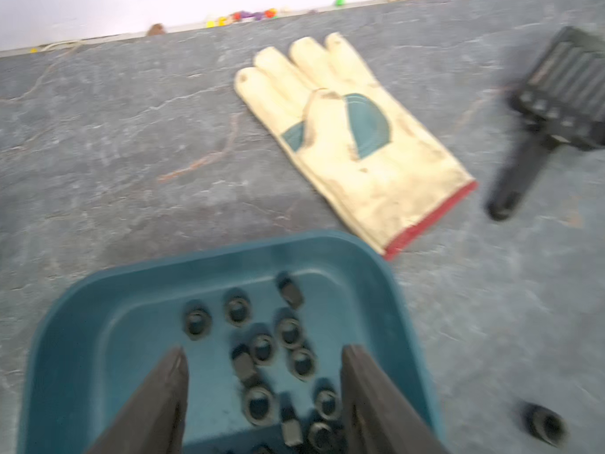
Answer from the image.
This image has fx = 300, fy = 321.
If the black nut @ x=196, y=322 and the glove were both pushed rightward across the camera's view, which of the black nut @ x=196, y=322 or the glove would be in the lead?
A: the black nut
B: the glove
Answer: B: the glove
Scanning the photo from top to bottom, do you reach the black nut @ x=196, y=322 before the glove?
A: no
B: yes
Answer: A: no
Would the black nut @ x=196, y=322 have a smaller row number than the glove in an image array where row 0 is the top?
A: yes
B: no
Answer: B: no
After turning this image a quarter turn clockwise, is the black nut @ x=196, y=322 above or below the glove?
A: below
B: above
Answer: B: above
